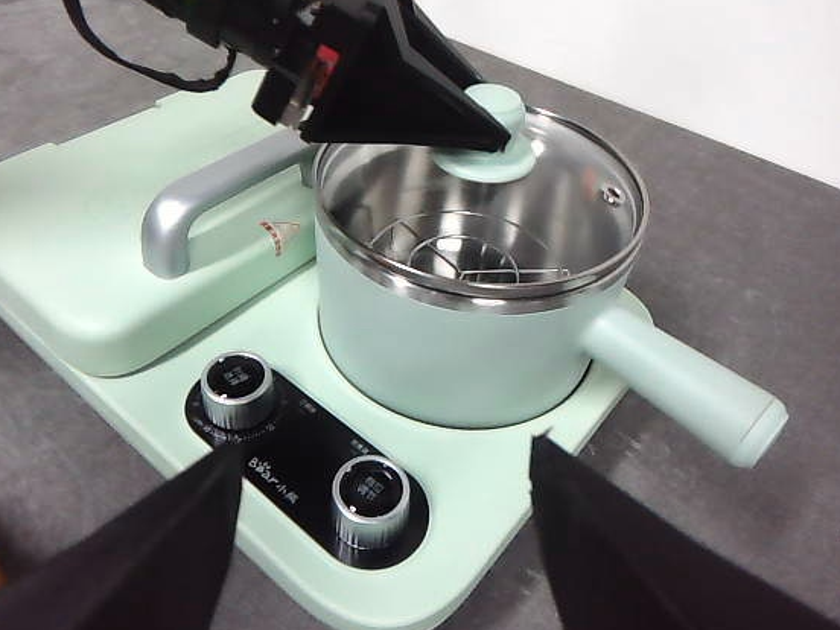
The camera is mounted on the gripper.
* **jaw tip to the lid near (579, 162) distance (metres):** 0.262
